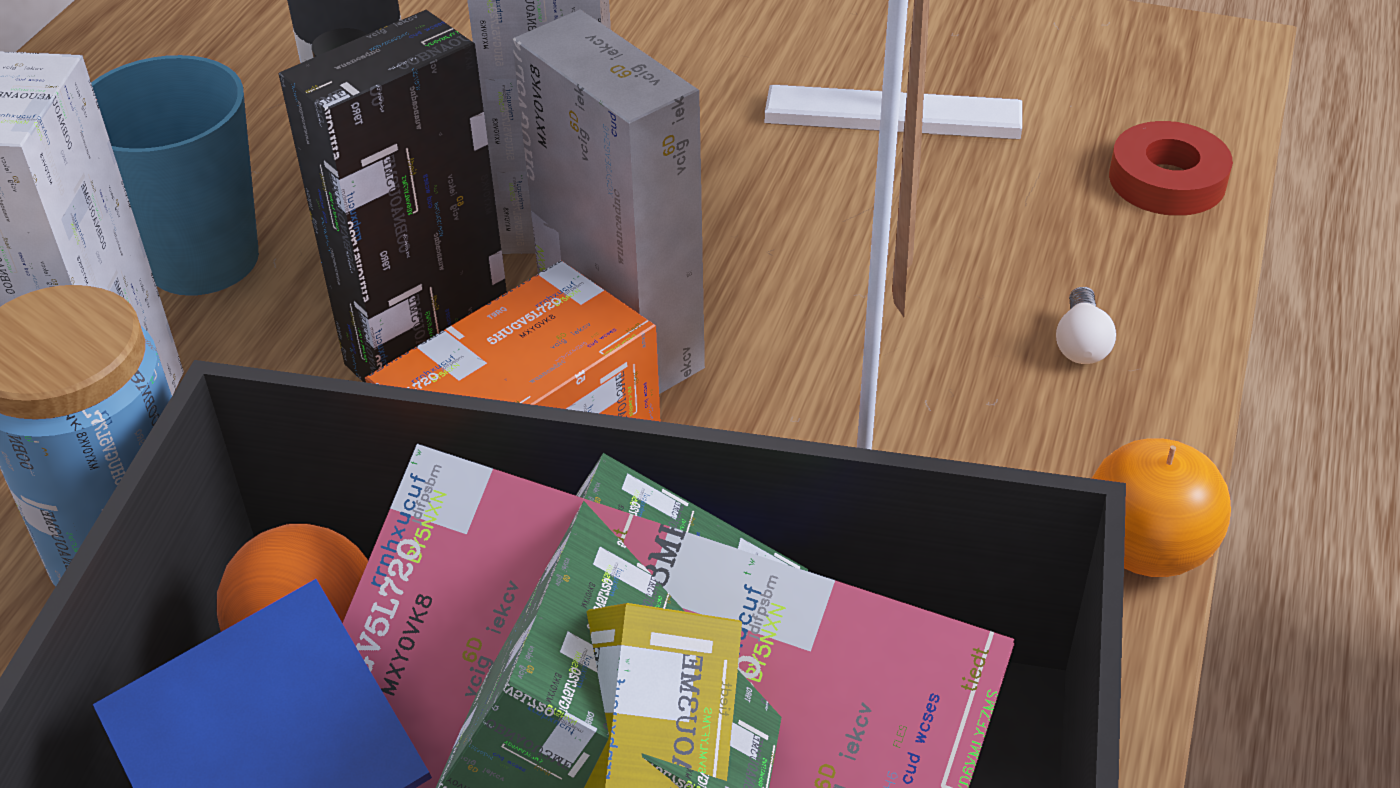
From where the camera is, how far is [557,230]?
0.860 meters

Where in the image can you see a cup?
(187, 177)

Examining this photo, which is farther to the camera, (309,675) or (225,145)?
(225,145)

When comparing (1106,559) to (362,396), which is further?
(362,396)

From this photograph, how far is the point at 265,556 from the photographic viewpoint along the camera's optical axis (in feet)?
2.206

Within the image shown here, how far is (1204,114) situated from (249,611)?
68.5 centimetres

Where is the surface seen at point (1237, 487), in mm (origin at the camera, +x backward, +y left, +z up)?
(-1668, -540, -94)

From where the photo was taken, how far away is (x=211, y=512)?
2.447 feet

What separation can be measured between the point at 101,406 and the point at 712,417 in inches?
12.08

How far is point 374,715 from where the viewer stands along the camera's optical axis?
0.607m

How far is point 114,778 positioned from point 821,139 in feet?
1.877

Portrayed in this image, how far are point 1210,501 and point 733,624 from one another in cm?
28.2

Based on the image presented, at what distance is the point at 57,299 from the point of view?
72.7cm

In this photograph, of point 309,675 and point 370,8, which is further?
point 370,8

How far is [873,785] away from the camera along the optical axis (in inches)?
23.19

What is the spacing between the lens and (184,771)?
0.597 meters

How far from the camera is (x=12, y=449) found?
0.704m

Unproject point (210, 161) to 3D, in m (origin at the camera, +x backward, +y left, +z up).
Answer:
(-0.879, 0.259, 0.123)
